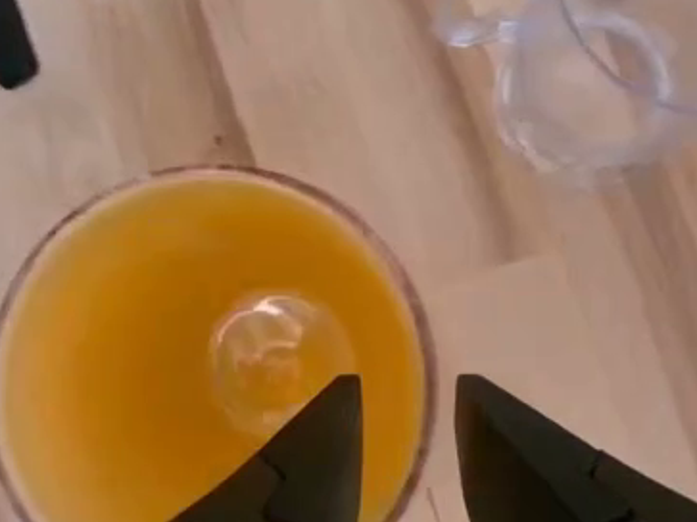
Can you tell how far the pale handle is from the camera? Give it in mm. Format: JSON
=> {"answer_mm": 226}
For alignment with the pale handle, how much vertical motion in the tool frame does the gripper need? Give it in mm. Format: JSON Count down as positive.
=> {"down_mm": -65}
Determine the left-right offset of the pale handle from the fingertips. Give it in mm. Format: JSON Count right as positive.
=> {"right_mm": 29}
